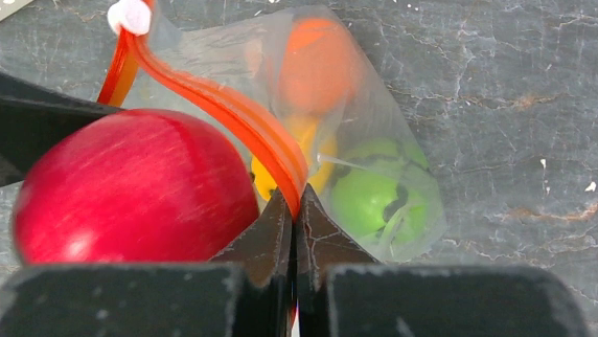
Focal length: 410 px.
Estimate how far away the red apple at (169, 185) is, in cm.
12.5
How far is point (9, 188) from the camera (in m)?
0.378
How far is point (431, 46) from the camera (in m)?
0.365
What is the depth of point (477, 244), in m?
0.363
